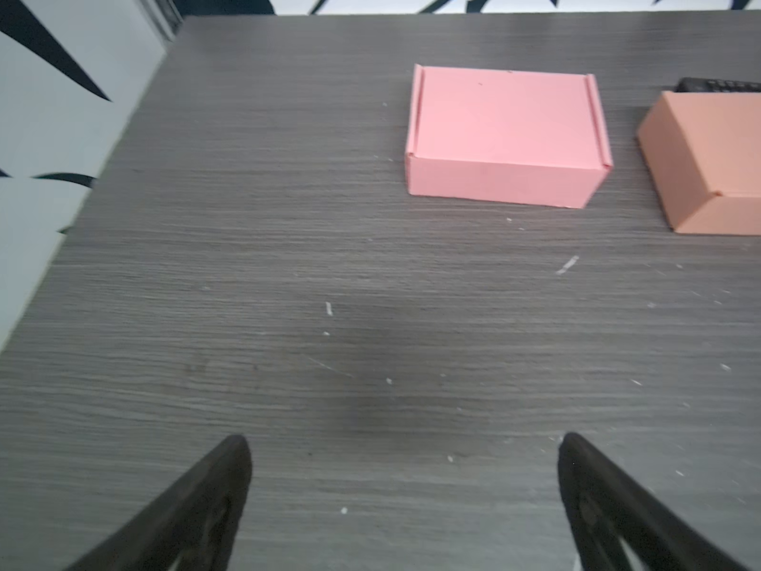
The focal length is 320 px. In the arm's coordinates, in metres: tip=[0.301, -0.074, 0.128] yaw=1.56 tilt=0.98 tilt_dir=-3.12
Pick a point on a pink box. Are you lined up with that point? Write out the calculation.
Pink box: at (507, 133)
Spot straight below the gripper: (404, 461)
Error right in the image ≈ 0.085 m
Error up in the image ≈ 0.211 m
Image right, in the arm's axes = (cos(yaw), sin(yaw)) = (cos(1.56), sin(1.56)) = (0.011, 1.000)
Image up, in the arm's axes = (-sin(yaw), cos(yaw)) = (-1.000, 0.011)
Move = error right · image right + error up · image up = 0.085 · (0.011, 1.000) + 0.211 · (-1.000, 0.011) = (-0.210, 0.087) m
Target = tip + move = (0.301, -0.074) + (-0.210, 0.087) = (0.091, 0.013) m
Length of the move = √((-0.210)² + 0.087²) = 0.227 m
Lined up (within 0.02 m)? 0.227 ≥ 0.02, so no
